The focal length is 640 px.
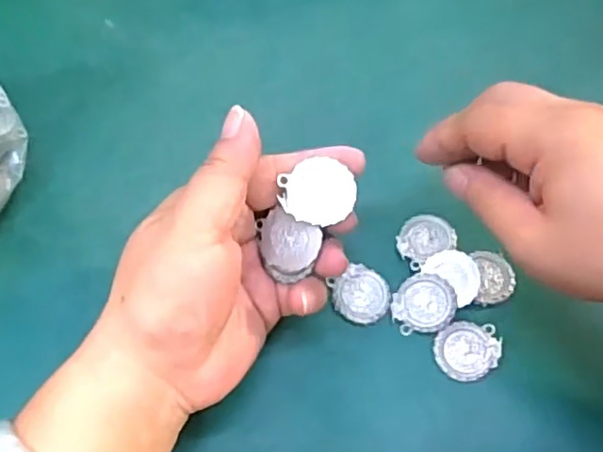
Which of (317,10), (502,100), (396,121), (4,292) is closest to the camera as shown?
(502,100)

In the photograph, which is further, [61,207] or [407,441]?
[61,207]

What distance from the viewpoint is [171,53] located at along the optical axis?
0.38 metres

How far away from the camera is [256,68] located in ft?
1.23

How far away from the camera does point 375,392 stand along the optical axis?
0.967 ft

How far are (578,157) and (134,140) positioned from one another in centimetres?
22.8

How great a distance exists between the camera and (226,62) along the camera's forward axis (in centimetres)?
37.7

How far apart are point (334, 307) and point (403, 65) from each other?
0.508 ft

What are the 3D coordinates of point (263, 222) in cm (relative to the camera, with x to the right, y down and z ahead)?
(-1.6, -0.1, 28.0)

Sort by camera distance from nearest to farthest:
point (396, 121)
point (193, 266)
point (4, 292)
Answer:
1. point (193, 266)
2. point (4, 292)
3. point (396, 121)

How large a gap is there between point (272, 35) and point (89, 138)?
0.402ft

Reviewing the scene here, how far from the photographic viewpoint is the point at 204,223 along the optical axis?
0.758ft

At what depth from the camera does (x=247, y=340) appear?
0.27 m

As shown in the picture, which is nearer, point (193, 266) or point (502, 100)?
point (193, 266)

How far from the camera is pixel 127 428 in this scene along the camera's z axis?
229mm

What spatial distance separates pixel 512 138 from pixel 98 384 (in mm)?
179

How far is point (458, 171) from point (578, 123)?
0.06 metres

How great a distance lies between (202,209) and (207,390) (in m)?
0.07

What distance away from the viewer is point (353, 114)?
14.18 inches

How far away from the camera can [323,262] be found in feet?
0.88

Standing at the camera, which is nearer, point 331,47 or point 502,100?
point 502,100

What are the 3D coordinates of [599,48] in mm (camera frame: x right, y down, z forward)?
(176, -105, 378)

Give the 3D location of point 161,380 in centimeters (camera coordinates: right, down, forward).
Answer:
(-5.1, 5.7, 23.6)
